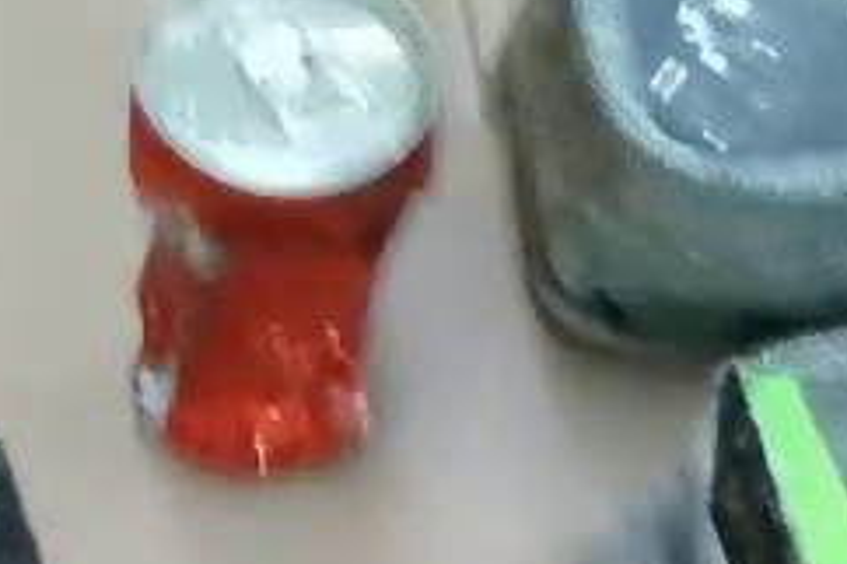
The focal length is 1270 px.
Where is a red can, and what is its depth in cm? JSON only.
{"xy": [281, 208], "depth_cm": 20.1}
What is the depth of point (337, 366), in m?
0.263
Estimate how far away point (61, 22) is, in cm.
37.5
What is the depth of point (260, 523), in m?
0.284
